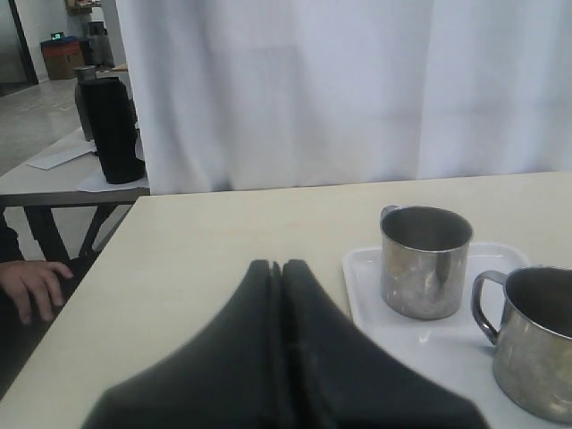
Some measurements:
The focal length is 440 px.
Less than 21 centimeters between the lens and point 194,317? no
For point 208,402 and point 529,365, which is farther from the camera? point 529,365
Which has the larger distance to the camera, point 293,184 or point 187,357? point 293,184
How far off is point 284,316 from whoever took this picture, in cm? 10.0 centimeters
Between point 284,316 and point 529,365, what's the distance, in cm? 29.4 centimeters
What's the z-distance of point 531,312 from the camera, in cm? 35.1 centimeters
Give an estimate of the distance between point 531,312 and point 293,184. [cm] 44.8 centimeters
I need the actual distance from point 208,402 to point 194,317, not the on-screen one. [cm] 43.0 centimeters
